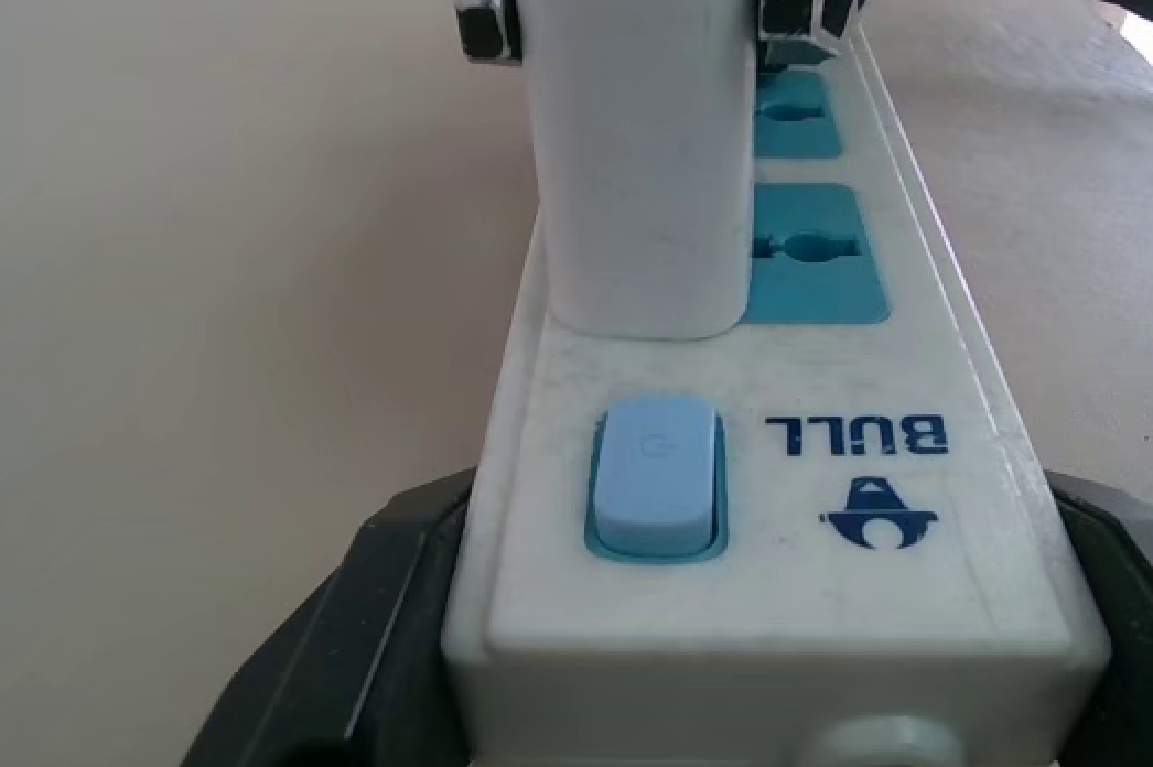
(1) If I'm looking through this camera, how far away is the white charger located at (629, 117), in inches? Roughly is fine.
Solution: It's roughly 3 inches from the lens.
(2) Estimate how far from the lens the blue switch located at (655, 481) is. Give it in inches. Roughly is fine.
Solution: It's about 3 inches away.
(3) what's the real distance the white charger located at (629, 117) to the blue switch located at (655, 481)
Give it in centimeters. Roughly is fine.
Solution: Looks like 4 centimeters.
